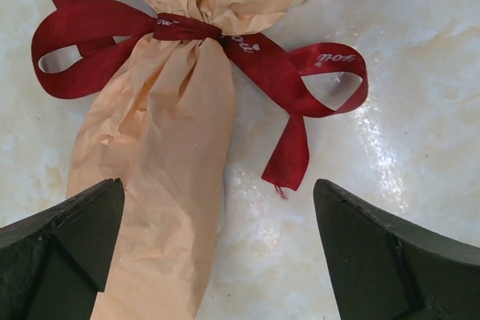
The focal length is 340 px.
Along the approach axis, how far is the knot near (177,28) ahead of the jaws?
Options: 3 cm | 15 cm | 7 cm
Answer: 7 cm
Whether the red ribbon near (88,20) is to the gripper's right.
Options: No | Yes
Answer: No
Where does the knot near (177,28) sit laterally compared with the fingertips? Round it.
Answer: Left: 2 cm
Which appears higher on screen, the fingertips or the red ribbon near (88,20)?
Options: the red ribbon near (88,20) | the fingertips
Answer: the red ribbon near (88,20)
